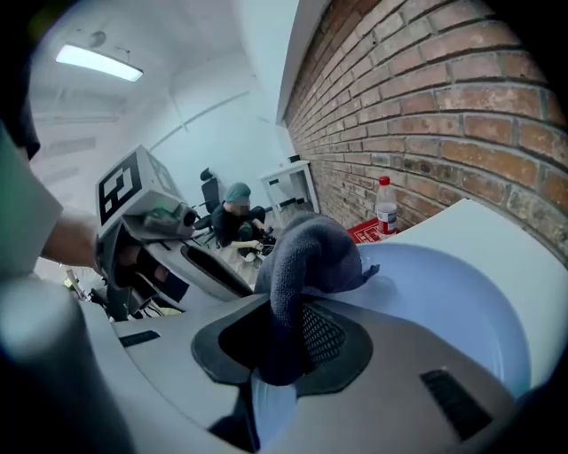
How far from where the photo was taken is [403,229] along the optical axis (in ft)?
1.364

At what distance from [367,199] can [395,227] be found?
27.5cm

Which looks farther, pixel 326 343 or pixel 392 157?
pixel 392 157

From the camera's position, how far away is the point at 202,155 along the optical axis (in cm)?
190.9

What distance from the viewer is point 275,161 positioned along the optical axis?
6.841ft

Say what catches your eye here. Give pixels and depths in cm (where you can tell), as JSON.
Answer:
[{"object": "plate", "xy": [444, 301]}, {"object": "cloth", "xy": [311, 252], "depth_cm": 9.4}]

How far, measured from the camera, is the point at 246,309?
0.074 meters

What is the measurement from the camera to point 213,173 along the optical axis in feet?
6.796

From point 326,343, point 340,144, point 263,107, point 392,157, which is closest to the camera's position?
point 326,343

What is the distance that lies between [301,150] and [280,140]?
1.951 ft

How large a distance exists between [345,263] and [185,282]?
129mm

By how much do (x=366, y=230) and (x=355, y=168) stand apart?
1.124 feet

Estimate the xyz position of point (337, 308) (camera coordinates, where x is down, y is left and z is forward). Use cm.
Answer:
(5.0, -3.4, 7.4)

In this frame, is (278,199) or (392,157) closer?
(392,157)

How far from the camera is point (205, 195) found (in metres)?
2.090

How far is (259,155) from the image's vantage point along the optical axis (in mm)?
2019

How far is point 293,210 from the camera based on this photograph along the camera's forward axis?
2262 mm

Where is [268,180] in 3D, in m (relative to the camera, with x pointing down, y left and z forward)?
(-0.543, 0.177, 1.448)
